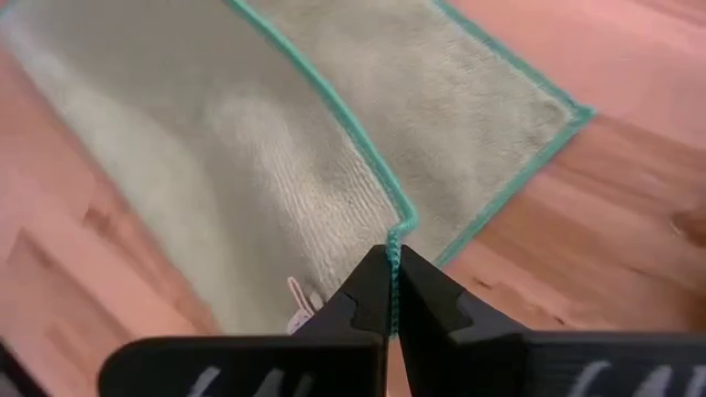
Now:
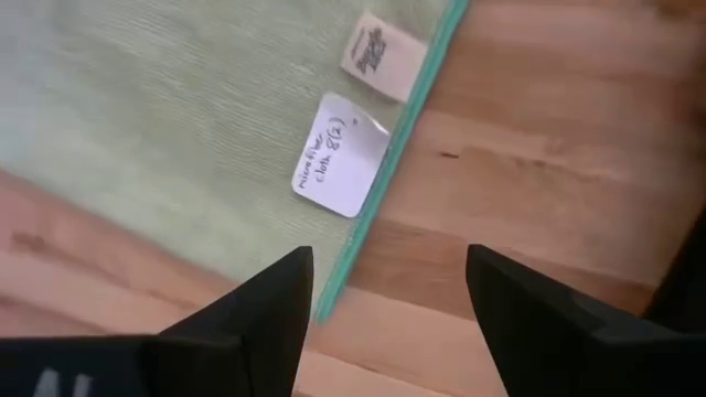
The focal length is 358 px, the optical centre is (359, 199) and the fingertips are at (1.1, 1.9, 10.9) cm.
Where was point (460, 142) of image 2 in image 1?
[497, 277]
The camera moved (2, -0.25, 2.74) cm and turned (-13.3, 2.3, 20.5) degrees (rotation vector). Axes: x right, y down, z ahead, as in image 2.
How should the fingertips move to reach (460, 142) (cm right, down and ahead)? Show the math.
In image 1: (497, 277)
Lens distortion: small
Corrected for the turn = (497, 277) rotated by (13.3, -2.3, -20.5) degrees = (484, 145)
Disparity in x = 484 - 460 = 24 px
Pixels from centre = 484 - 359 = 125 px
Depth = (focal length * move right - pixels from centre * move ahead) / disparity = (358 * 2 - 125 * 2.74) / 24 = (716 - 342.5) / 24 = 373.5 / 24 = 15.6 cm
Right of the camera = (x - centre x) * depth / focal length = (460 - 359) * 15.6 / 358 = 4.4 cm
Down from the camera = (y - centre y) * depth / focal length = (142 - 199) * 15.6 / 358 = -2.5 cm
From the fingertips = (right, down, depth) - fingertips = (4.4, -2.5, 15.6) - (1.1, 1.9, 10.9) = (3.3, -4.4, 4.7) cm
Between the fingers? no
